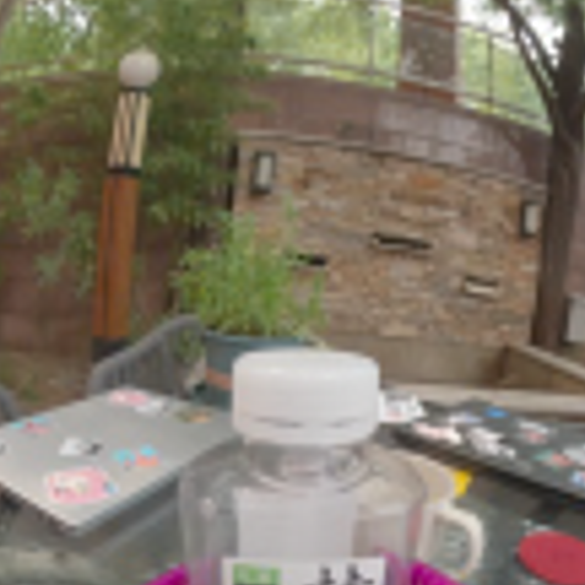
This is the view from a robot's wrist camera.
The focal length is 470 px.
Input: Measure how far the spot at pixel <165, 219> and the spot at pixel <224, 73> are from each other. Report lengths in meters.
Output: The spot at pixel <165, 219> and the spot at pixel <224, 73> are 1.08 metres apart.
Input: Estimate how far from the lens the spot at pixel <165, 219> is. Report lengths in meters.
Output: Measured from the camera, the spot at pixel <165, 219> is 2.74 metres away.
Input: does the spot at pixel <463, 360> sit further than 7 metres away from the lens
Write 1 for yes and 0 for no.
Output: 0
Input: Estimate how far from the lens the spot at pixel <18, 138> is. Report lengths in meters.
Output: The camera is separated from the spot at pixel <18, 138> by 2.66 metres.
Input: What is the true 3D distance from the spot at pixel <452, 278> to the spot at pixel <463, 360> in meters?
Output: The 3D distance between the spot at pixel <452, 278> and the spot at pixel <463, 360> comes to 0.63 metres.
Input: The spot at pixel <224, 73>: more than 1 metre from the lens or not? Write 1 for yes and 0 for no.
Output: 1
Input: Is the spot at pixel <51, 392> located more distant from the camera compared to the spot at pixel <8, 522>? Write 1 for yes and 0 for no.
Output: 1
Input: Distance of the spot at pixel <452, 278> from the lens in meters?
Output: In this image, the depth of the spot at pixel <452, 278> is roughly 3.49 metres.
